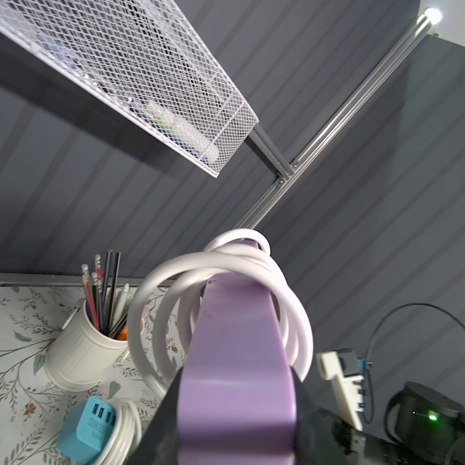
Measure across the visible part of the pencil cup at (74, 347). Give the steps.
Physical span ≈ 8.1 cm
Opposite edges: (60, 333), (102, 374)
Apparent span = √((102 - 60)² + (374 - 333)²) = 59 px
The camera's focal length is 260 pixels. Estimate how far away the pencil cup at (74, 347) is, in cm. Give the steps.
Distance from the camera = focal length · physical span / apparent span = 260 · 8.1 / 59 = 35.7 cm
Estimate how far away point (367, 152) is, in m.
0.70
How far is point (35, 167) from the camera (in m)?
0.38
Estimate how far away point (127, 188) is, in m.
0.49
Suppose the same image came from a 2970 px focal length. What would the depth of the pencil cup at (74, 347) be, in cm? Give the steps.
Distance from the camera = focal length · physical span / apparent span = 2970 · 8.1 / 59 = 407.7 cm
